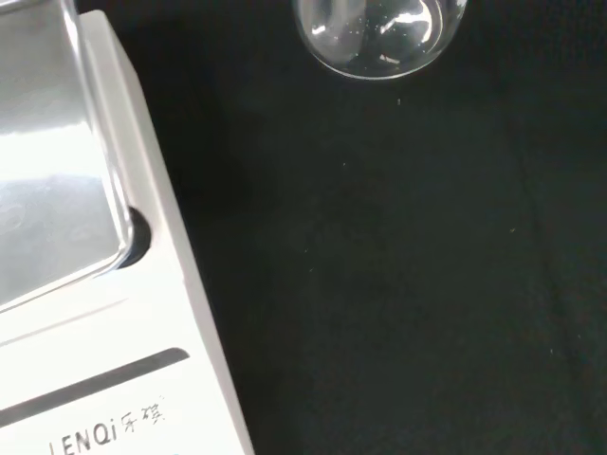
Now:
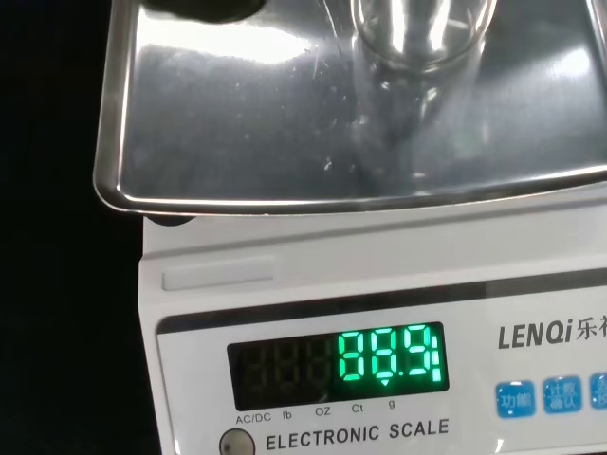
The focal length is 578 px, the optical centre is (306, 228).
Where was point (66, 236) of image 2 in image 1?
out of view
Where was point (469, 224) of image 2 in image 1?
[14, 348]
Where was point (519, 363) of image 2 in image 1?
out of view
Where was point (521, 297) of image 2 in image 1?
[64, 408]
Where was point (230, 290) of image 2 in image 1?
out of view
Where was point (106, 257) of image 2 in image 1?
out of view
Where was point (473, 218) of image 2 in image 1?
[18, 342]
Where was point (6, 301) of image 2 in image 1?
out of view
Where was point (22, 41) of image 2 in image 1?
out of view
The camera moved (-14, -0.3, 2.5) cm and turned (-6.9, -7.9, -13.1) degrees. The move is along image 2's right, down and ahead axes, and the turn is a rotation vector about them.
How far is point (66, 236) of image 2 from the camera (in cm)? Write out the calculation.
Same point in image 1: out of view, so can't triangulate
Depth ≈ 23.1 cm
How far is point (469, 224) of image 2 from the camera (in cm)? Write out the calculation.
Same point in image 1: (14, 348)
Lens distortion: small
With the camera's turn undone = (14, 348) rotated by (6.9, 7.9, 13.1) degrees = (100, 217)
Parallax in x = 100 - 469 = -369 px
Pixels from centre = 100 - 306 = -206 px
Depth = (focal length · move right - pixels from centre · move ahead) / parallax = (578 · (-14) - (-206) · 2.5) / (-369) = (-8092 - (-515)) / (-369) = -7577 / (-369) = 20.5 cm
